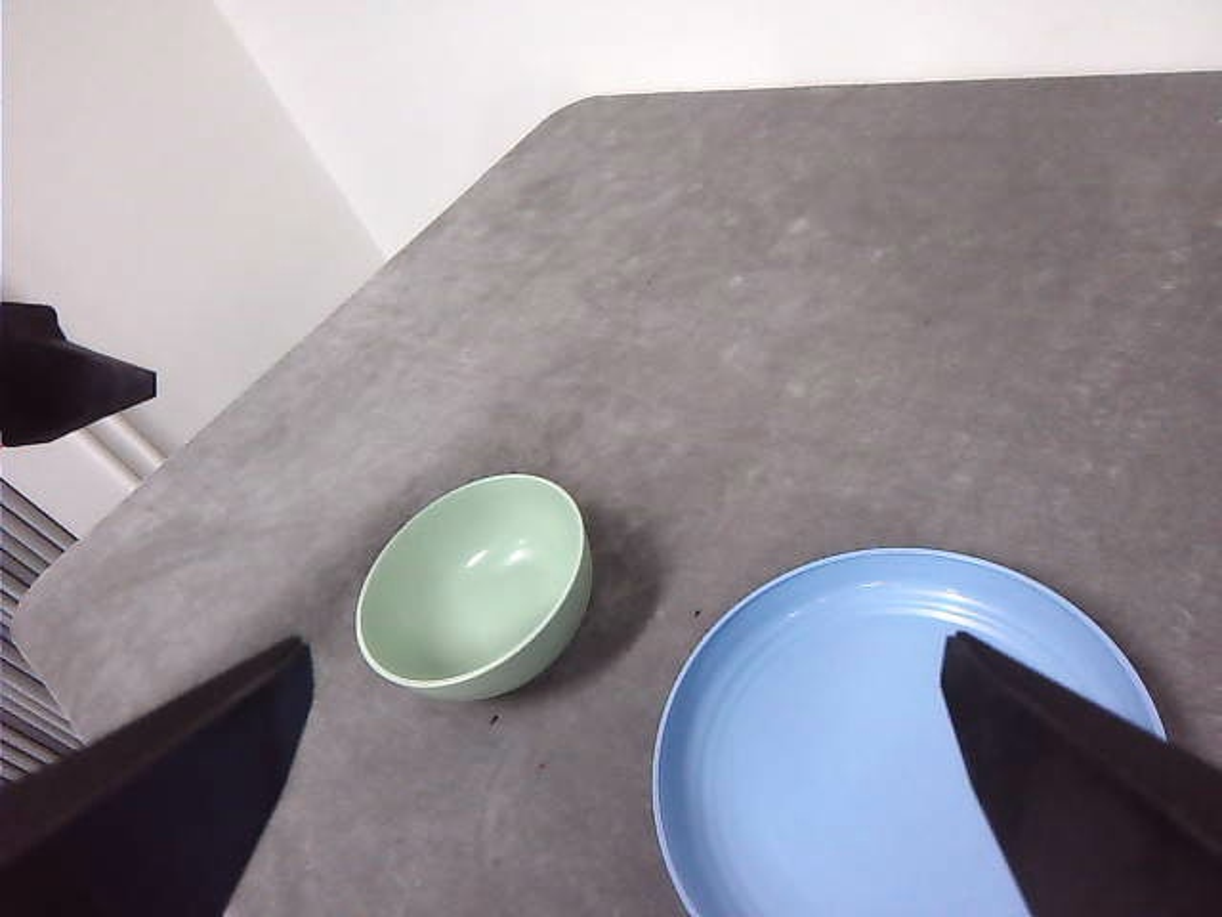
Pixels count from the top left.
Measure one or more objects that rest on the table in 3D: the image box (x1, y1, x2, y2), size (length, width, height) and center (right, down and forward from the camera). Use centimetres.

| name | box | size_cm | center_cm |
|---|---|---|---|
| light green bowl | [355, 474, 592, 699] | [14.1, 13.6, 5.3] | [-6.9, 7.5, 49.1] |

